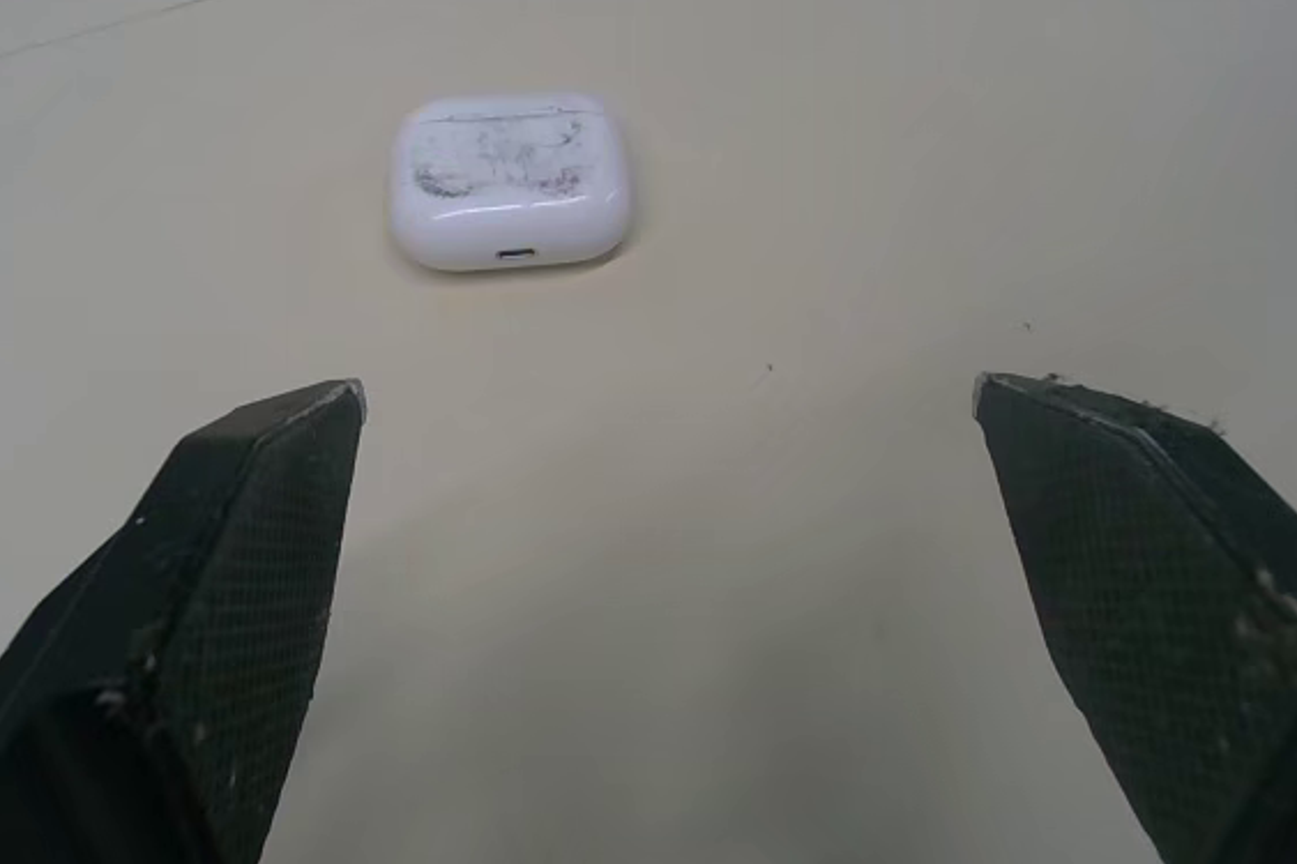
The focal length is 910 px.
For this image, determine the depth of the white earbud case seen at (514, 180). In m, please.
It's 0.187 metres away.

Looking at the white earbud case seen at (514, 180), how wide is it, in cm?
Looks like 5.1 centimetres.

